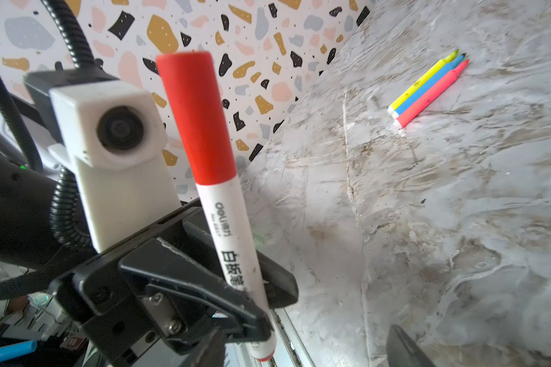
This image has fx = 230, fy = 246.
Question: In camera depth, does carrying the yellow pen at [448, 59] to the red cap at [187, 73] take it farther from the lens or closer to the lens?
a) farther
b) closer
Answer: b) closer

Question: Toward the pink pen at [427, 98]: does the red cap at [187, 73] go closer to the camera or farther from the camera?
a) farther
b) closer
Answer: a) farther

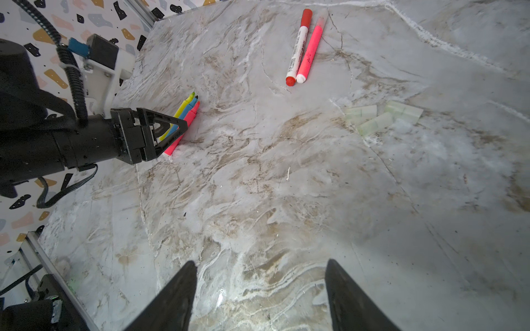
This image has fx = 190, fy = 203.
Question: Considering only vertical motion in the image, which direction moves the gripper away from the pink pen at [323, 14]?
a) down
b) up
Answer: a) down

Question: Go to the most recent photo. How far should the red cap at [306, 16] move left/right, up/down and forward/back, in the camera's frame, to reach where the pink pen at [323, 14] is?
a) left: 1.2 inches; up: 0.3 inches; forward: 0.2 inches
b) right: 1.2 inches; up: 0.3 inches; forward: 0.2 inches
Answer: b) right: 1.2 inches; up: 0.3 inches; forward: 0.2 inches

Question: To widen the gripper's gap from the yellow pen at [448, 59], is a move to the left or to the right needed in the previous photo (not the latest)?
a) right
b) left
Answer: b) left

